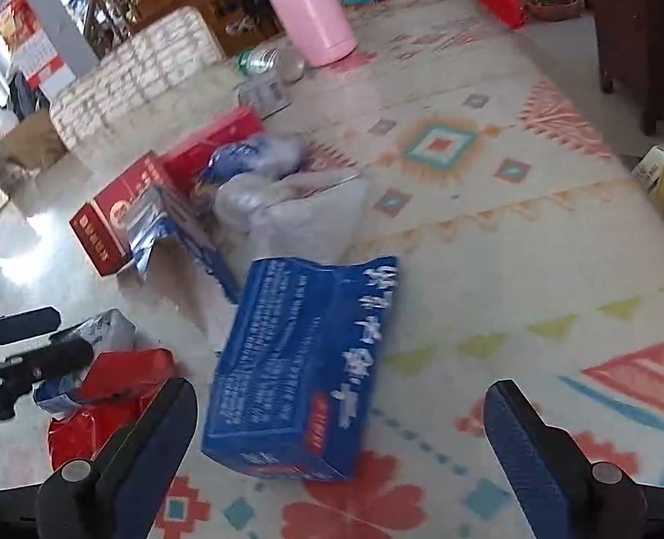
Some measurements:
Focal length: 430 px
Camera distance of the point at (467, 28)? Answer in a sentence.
Seen from the camera, the point at (467, 28) lies at a depth of 14.9 in.
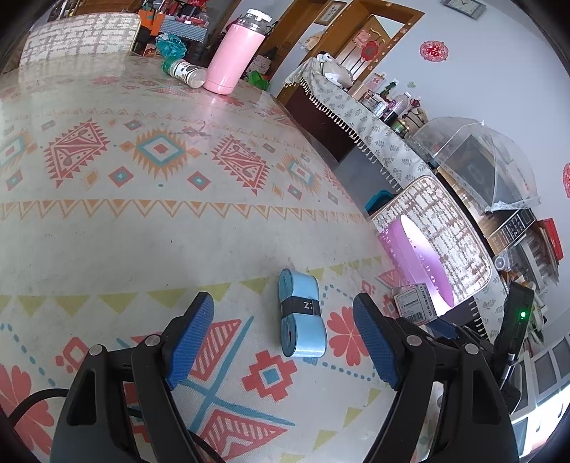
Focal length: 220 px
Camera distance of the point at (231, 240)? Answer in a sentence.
Seen from the camera, the point at (231, 240) lies at a depth of 6.3 in.
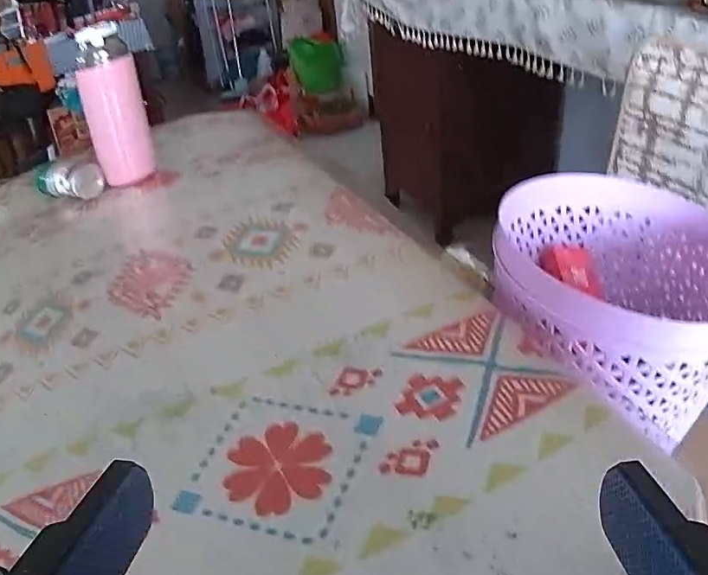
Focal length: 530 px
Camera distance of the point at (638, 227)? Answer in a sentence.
Seen from the camera, the point at (638, 227) lies at a depth of 16.7 in.
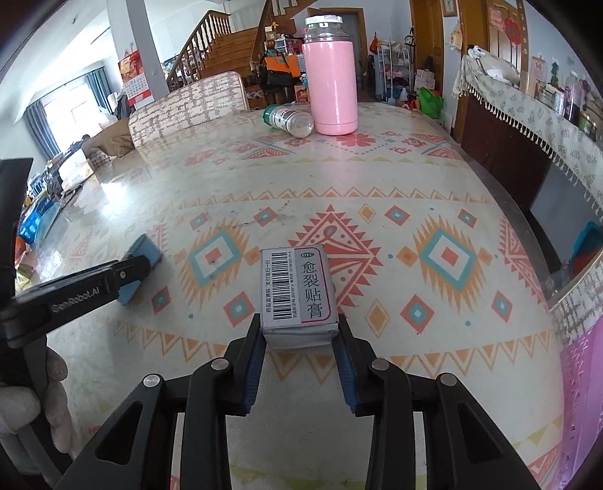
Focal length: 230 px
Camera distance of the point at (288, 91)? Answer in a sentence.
Seen from the camera, the point at (288, 91) lies at a depth of 80.3 in.
